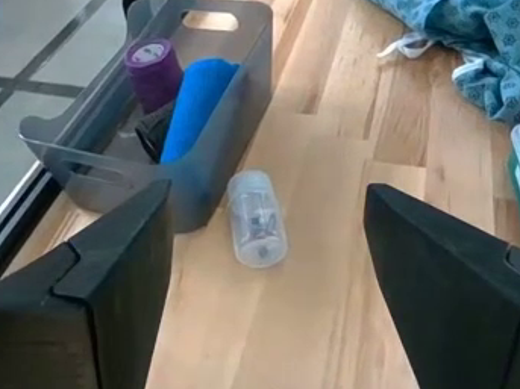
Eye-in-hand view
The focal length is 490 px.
[request] In the left-right direction, how far is the blue roll seen at x=209, y=74 from the fingers (m)?
[reply] Left: 0.022 m
[request] How far must I translate sideways so my jaws align with the purple roll seen at x=152, y=64 (m)?
[reply] Left: 0.074 m
[request] How far forward until the jaws are level with the blue roll seen at x=209, y=74 (m)?
[reply] 0.258 m
